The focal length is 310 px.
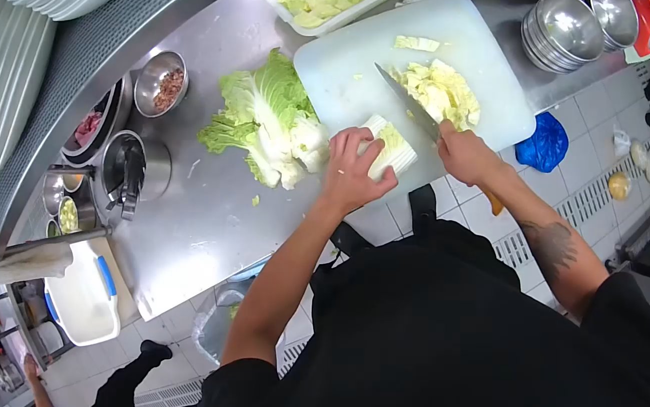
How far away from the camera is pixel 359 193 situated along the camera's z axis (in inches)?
18.87

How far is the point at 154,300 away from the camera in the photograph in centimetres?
67.5

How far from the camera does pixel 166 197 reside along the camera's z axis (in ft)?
2.084

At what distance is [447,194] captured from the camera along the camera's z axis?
1329mm

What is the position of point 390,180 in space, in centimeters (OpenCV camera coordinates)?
(10.4, -3.6, 48.8)

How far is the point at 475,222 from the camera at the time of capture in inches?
52.97

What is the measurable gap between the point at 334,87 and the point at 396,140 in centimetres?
16.4

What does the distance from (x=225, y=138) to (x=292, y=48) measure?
0.224m

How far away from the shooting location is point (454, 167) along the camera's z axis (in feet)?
1.378

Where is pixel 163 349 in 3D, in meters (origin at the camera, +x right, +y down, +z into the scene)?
(-1.070, 0.905, 1.629)

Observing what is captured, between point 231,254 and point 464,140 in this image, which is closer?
point 464,140

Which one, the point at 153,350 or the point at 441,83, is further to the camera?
the point at 153,350

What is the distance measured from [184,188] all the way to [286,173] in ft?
0.791

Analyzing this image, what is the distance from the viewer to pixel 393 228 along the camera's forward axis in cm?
137.2

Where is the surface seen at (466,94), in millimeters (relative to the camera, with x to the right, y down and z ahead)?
(255, -205, 505)

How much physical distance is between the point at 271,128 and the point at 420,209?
38.11 inches

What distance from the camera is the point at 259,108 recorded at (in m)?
0.552

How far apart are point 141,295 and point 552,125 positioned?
1.701m

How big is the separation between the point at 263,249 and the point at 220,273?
0.384 feet

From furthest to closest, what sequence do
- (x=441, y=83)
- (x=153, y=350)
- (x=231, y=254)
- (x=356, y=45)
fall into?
(x=153, y=350)
(x=231, y=254)
(x=356, y=45)
(x=441, y=83)

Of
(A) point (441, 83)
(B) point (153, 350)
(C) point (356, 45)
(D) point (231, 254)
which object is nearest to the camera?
(A) point (441, 83)

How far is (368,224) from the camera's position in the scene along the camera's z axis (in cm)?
135.0
